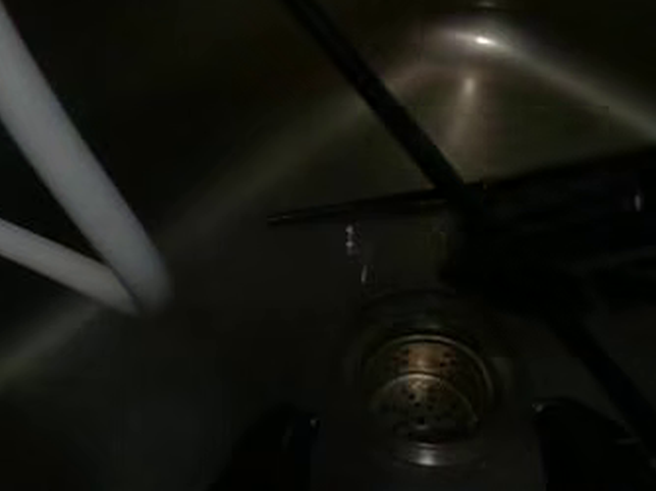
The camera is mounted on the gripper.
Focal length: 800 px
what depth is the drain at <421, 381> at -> 0.409 m
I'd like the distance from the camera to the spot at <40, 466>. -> 0.351 m
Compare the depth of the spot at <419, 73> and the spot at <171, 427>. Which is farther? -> the spot at <419, 73>
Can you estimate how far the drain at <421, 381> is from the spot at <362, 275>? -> 0.069 m
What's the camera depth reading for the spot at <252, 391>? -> 0.393 m
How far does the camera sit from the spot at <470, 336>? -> 0.422 m
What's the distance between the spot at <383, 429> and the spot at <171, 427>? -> 0.103 m
